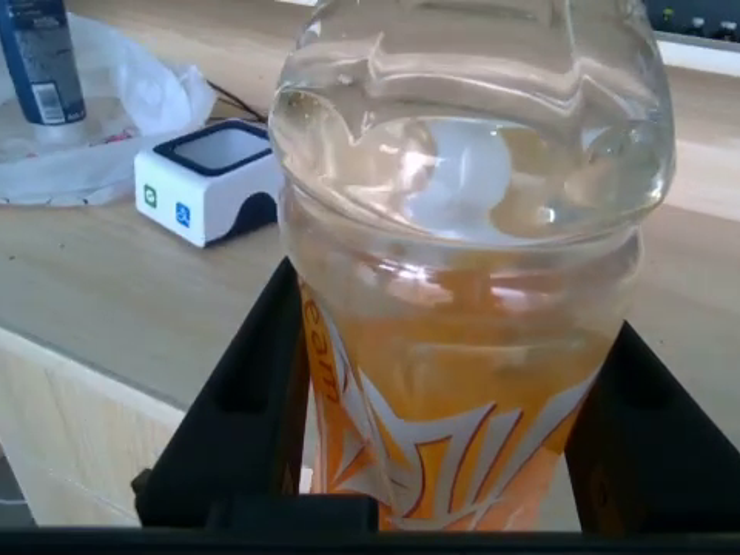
Prompt: Estimate how far from the lens the point at x=694, y=114 is. Measure in cm. Just the number.
Response: 49.8

Prompt: how far apart the point at x=694, y=114 and the point at x=150, y=110
Measure in cm. Just the number.
Response: 59.8

Prompt: I'm wondering how far the point at x=97, y=364 is from the point at x=116, y=124. Measure in cm. Just the number.
Response: 42.0

Prompt: Need depth of the point at x=97, y=364 from the camera. Measure in cm. Just the number.
Response: 28.4

Prompt: How far does the camera sit from the point at x=145, y=111 (cm)? Just the number.
Response: 60.3

Prompt: Let me know the depth of the point at x=96, y=315. Measure in cm. Just the number.
Response: 32.0

Prompt: Which one's further back, the point at x=137, y=367 or the point at x=116, y=124?
Response: point at x=116, y=124

Prompt: is the point at x=150, y=110 closer than 100 cm to the camera
True or false?
Response: True.

